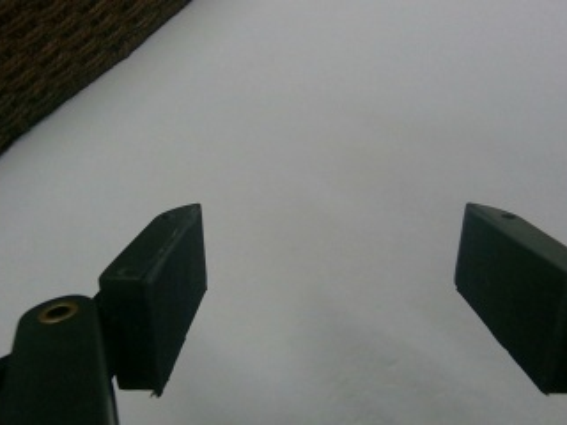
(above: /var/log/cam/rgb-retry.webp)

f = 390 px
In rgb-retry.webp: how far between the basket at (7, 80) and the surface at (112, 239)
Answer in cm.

15.5

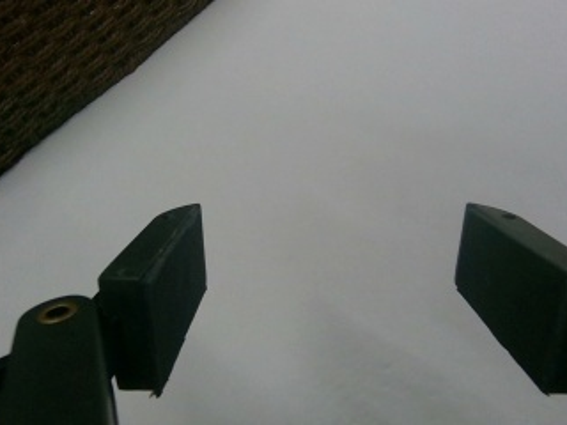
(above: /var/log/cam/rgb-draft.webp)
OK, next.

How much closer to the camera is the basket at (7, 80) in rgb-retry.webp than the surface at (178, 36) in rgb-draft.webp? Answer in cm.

6.9

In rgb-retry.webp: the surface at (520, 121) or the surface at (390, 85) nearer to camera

surface at (520, 121)

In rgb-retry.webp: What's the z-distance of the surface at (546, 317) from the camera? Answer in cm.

7.1

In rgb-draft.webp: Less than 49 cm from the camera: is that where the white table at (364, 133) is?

Yes

